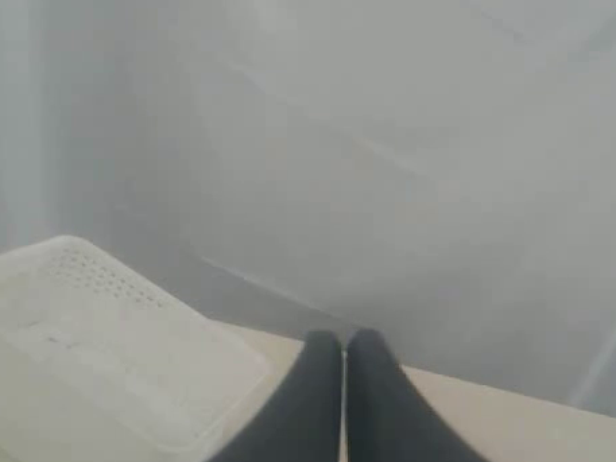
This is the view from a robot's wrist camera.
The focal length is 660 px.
> delta depth the spot at pixel <189, 104> vs the basket at <82, 353>?
29.9 cm.
> delta depth the spot at pixel <394, 233> vs the spot at pixel <219, 340>?
46.9 cm.
> Based on this photo, what's the distance between the basket at <82, 353> and the spot at pixel <306, 69>?
49.9 cm.
> What depth would a depth sensor at the camera report for the spot at pixel <512, 38>?
93.7 cm.
> camera to the spot at pixel <306, 69> distance pls
93.4 cm.
